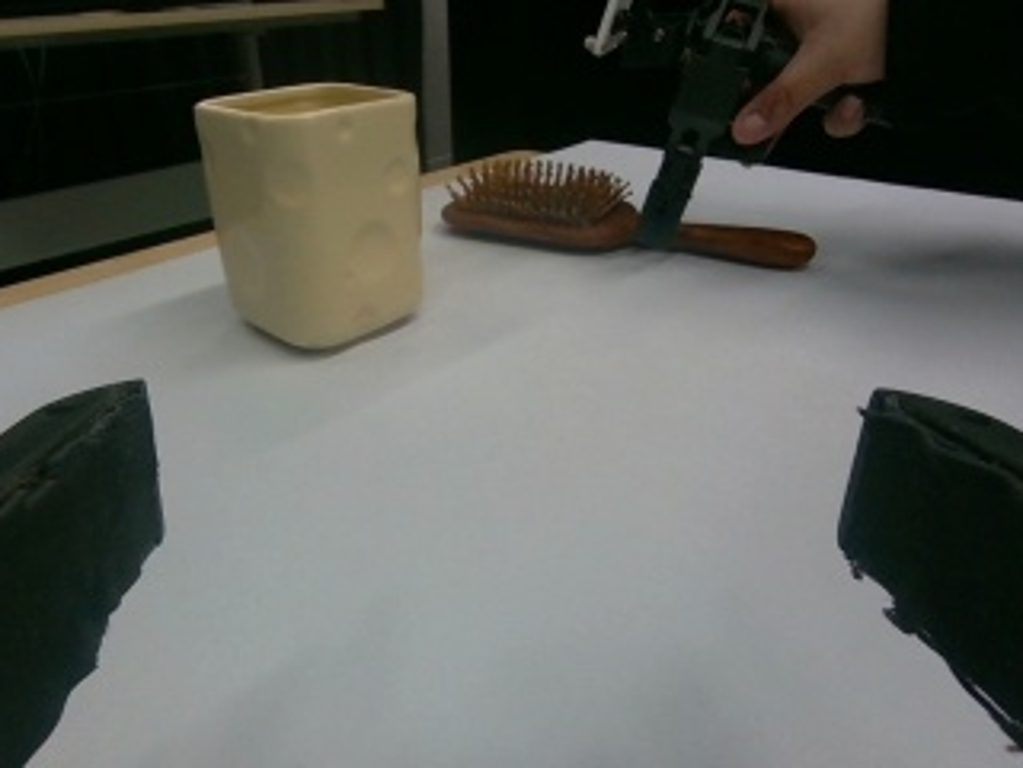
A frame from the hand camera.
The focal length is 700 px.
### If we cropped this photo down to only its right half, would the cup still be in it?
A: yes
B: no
B

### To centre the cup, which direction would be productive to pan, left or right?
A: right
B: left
B

